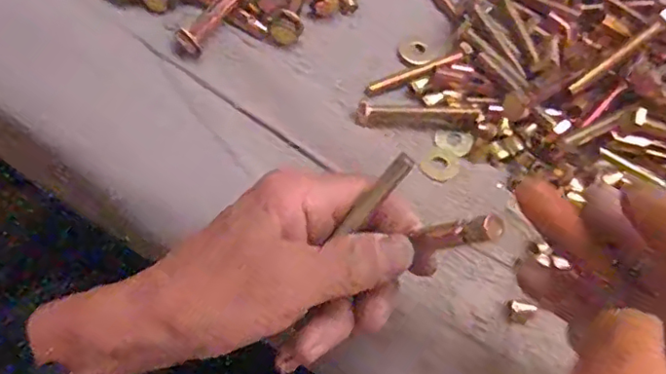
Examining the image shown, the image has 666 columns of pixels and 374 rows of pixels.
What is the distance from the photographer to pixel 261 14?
332 millimetres

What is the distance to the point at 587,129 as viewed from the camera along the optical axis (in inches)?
12.00

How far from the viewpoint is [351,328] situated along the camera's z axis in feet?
0.792

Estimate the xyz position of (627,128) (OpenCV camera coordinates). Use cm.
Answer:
(15.0, -3.0, 30.4)

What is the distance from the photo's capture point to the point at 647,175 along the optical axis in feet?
0.994

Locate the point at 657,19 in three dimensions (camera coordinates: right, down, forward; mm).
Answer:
(165, -85, 305)

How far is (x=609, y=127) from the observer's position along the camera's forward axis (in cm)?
30.5

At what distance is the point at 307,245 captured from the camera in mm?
223

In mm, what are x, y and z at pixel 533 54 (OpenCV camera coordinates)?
(108, -72, 322)

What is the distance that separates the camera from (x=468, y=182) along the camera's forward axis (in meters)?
0.302

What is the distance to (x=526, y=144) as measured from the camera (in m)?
0.306

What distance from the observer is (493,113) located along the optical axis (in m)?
0.314
